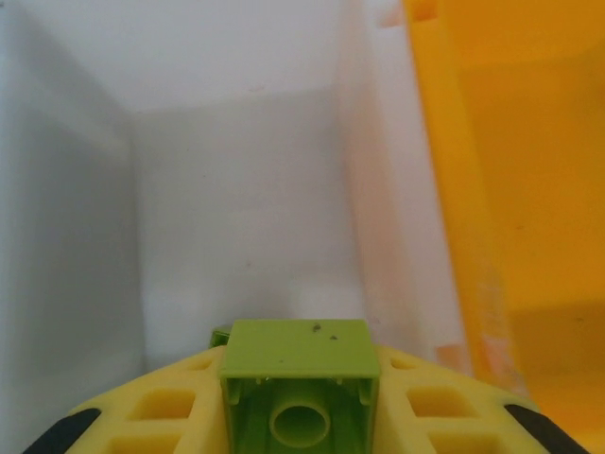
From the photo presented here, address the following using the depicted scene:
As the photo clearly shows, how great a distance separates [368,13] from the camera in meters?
0.098

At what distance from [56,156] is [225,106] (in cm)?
7.5

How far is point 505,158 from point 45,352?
0.196 metres

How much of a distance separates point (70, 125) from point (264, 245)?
0.286ft

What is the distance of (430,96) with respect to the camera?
93 millimetres

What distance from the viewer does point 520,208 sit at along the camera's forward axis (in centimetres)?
16.4

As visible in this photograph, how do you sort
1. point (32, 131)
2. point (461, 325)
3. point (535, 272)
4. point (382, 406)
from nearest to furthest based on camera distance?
point (382, 406), point (461, 325), point (32, 131), point (535, 272)

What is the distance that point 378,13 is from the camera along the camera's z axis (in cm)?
9.8

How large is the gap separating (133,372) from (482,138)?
18.7 centimetres

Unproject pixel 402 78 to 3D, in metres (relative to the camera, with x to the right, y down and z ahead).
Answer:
(0.027, -0.038, 0.094)

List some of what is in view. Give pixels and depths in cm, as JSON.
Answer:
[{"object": "white container", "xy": [237, 189], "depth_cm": 17.1}, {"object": "lime green lego", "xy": [300, 353], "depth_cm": 7.2}]

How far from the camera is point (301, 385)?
0.072 m

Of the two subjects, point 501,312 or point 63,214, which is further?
point 63,214

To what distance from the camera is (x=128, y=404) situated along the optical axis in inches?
2.51

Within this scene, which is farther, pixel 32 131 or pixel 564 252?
pixel 564 252

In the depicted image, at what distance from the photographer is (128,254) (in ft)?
0.544

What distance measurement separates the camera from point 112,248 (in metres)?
0.159

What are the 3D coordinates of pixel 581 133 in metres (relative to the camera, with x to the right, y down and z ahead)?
(0.131, -0.043, 0.168)
